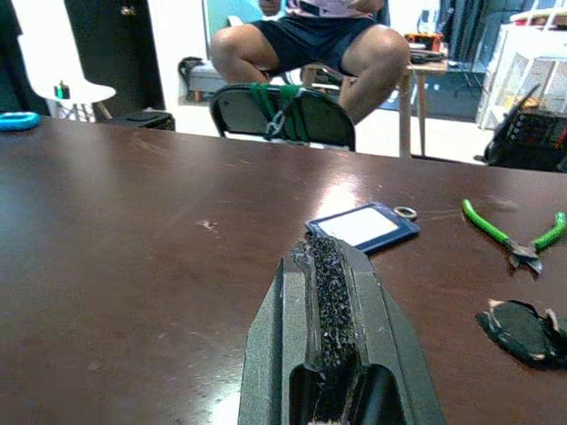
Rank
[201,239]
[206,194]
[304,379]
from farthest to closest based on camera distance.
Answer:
[206,194] > [201,239] > [304,379]

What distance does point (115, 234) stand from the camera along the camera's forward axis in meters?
0.37

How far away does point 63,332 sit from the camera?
25.9 centimetres

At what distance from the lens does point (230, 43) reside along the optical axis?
41.05 inches

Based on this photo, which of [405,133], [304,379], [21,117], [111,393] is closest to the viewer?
[304,379]

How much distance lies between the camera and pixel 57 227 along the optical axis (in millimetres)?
378

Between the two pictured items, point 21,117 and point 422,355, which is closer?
point 422,355

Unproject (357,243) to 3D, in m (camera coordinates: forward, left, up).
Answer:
(0.344, -0.069, -0.032)

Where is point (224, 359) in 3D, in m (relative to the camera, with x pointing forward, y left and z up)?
(0.239, 0.040, -0.100)

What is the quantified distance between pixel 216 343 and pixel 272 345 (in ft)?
0.65

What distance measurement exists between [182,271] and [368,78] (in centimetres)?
88.7

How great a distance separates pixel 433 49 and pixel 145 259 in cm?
143.6

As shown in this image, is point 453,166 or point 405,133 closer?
point 453,166

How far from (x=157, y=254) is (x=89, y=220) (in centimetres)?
11.1

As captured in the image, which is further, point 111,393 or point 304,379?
point 111,393

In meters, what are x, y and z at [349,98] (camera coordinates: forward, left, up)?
(1.088, -0.196, 0.340)

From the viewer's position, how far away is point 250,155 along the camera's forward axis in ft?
1.82

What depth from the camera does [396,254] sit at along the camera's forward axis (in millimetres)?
340

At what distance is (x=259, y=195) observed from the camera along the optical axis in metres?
0.44

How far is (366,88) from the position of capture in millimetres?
1036

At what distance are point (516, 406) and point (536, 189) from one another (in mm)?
339

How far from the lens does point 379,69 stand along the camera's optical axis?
3.250ft

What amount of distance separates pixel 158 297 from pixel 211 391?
0.10m
